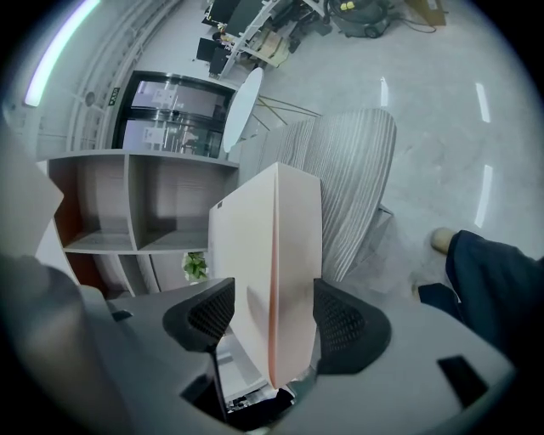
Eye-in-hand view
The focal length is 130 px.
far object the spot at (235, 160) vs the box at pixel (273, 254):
the spot at (235, 160)
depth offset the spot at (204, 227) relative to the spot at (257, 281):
35.5 centimeters
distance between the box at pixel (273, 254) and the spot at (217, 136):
324.1 centimeters
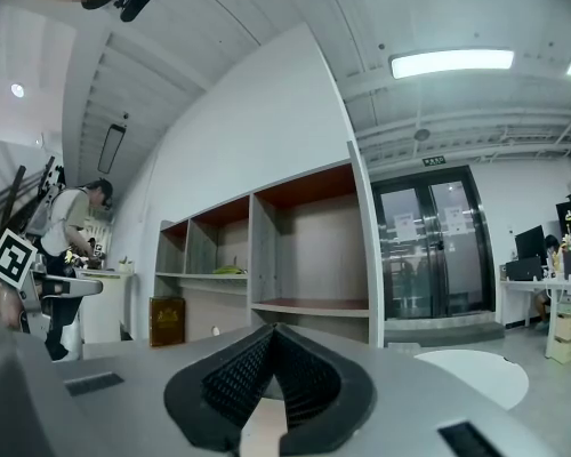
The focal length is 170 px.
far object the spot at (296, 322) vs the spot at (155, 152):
the spot at (155, 152)
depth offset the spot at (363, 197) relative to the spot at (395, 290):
-213.7 centimeters
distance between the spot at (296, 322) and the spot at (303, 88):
89.8 centimeters
